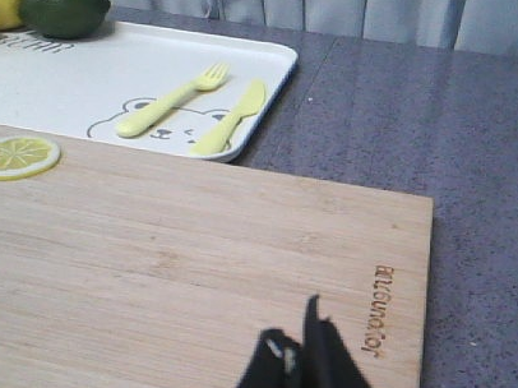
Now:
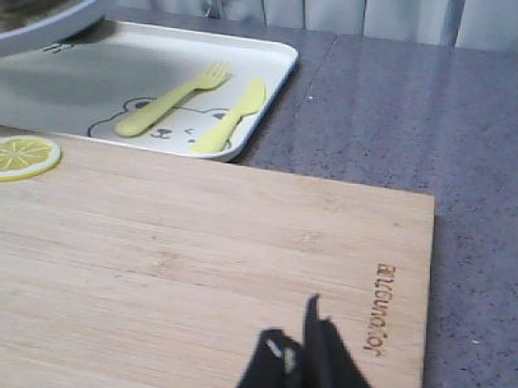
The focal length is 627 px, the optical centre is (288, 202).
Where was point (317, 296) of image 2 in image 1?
[316, 297]
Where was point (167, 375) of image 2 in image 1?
[166, 375]
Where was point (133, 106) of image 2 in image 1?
[133, 106]
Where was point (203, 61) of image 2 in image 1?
[203, 62]
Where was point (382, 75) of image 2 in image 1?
[381, 78]
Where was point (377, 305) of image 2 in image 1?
[375, 306]
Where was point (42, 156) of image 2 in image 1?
[42, 155]
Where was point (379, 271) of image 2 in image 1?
[378, 272]
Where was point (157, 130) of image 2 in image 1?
[157, 131]
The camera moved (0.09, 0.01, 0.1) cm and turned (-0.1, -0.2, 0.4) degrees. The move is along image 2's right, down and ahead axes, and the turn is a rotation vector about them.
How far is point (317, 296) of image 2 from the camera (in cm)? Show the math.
In image 1: (316, 297)
Lens distortion: small
With the camera's turn undone = (316, 297) rotated by (0.1, 0.2, -0.4) degrees = (319, 296)
Shift in x = 319 - 317 = 2 px, too small to triangulate
Estimated depth ≈ 31.7 cm
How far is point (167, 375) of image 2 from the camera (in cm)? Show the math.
In image 1: (166, 375)
Lens distortion: small
With the camera's turn undone = (166, 375) rotated by (0.1, 0.2, -0.4) degrees = (170, 375)
Shift in x = 170 - 167 = 3 px, too small to triangulate
Estimated depth ≈ 28.0 cm
